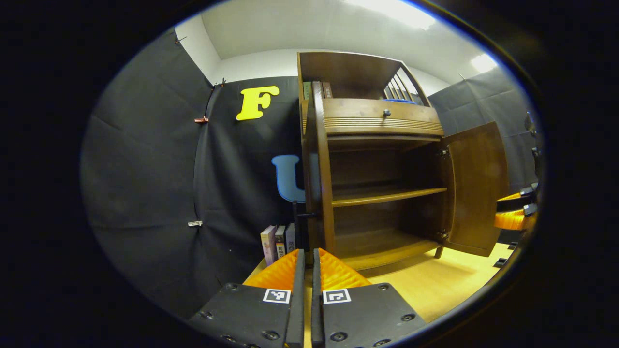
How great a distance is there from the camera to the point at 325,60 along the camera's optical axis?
616 mm

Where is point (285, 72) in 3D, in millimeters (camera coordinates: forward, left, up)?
(1032, 192, 1012)

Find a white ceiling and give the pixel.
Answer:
(290, 24)

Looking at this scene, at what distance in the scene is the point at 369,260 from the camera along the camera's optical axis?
1.603 ft

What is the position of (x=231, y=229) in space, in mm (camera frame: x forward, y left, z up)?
(813, 466, -372)

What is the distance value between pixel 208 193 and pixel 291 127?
2.285 ft

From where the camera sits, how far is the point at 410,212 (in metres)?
0.741

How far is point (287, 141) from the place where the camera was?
911 mm

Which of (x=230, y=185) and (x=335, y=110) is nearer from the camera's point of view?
(x=335, y=110)

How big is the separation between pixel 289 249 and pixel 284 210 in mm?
344

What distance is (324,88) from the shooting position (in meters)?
0.702

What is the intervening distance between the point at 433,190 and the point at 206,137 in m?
1.231

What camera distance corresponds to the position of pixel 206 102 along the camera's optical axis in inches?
32.77

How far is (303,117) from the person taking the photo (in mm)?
467

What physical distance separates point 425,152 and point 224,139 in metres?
1.125

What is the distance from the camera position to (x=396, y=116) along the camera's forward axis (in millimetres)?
447

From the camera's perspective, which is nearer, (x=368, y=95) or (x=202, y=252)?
(x=202, y=252)
